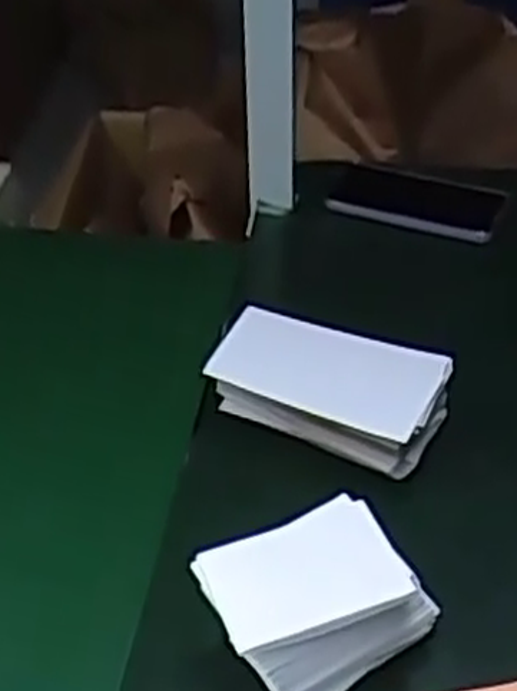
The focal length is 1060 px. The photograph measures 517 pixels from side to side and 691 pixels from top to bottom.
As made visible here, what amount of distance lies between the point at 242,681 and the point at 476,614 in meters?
0.165

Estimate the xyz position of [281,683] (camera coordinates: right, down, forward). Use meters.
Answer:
(0.012, 0.189, 0.582)

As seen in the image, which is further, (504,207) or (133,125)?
(133,125)

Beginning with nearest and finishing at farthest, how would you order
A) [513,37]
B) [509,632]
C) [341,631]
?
1. [341,631]
2. [509,632]
3. [513,37]

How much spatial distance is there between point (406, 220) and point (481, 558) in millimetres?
349

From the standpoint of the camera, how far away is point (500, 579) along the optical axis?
752mm

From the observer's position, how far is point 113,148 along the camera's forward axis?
1515 millimetres

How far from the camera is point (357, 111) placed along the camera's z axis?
134.0 cm

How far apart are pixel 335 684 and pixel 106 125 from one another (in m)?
1.089

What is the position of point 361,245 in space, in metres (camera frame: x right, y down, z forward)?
(0.097, -0.092, 1.018)

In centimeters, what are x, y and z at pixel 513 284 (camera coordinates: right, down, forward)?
(24.6, -5.8, 103.2)

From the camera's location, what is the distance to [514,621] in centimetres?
67.1

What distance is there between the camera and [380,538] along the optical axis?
60.6 cm

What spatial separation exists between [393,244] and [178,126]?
0.533 meters

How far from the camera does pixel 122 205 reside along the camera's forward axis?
150.4cm

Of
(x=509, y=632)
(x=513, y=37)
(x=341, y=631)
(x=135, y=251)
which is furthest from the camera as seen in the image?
(x=513, y=37)

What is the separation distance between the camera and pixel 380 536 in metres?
0.606

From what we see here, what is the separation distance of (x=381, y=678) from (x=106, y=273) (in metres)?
0.499

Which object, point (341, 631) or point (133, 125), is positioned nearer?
point (341, 631)

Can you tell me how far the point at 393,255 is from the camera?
1019mm

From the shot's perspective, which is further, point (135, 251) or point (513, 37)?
point (513, 37)

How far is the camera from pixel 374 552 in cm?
60.1

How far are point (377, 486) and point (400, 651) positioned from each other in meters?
0.157
